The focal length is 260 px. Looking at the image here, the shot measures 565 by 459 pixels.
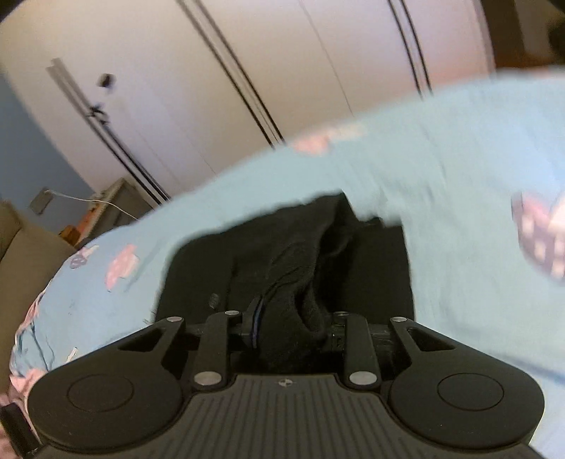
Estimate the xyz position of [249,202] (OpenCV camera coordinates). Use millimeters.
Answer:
(-66, -67, 452)

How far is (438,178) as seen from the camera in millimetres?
274

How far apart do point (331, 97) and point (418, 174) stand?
976 millimetres

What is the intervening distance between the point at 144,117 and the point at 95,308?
104.4cm

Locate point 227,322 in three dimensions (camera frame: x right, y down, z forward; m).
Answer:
(-0.021, 0.029, 0.089)

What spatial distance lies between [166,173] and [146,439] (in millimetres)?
1559

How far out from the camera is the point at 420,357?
0.06m

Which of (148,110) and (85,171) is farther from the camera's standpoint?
(85,171)

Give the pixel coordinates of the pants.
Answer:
(293,254)

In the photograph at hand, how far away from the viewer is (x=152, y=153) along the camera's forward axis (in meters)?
1.27

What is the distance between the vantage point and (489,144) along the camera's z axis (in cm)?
26.0

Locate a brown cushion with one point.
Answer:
(25,254)

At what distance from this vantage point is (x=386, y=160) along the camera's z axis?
1.141 feet

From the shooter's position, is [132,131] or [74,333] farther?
[132,131]

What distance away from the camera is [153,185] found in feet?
4.67

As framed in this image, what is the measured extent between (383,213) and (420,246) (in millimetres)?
67

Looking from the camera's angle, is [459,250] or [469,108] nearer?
[459,250]

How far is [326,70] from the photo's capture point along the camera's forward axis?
98.2cm

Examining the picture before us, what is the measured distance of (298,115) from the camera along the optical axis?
115.8cm
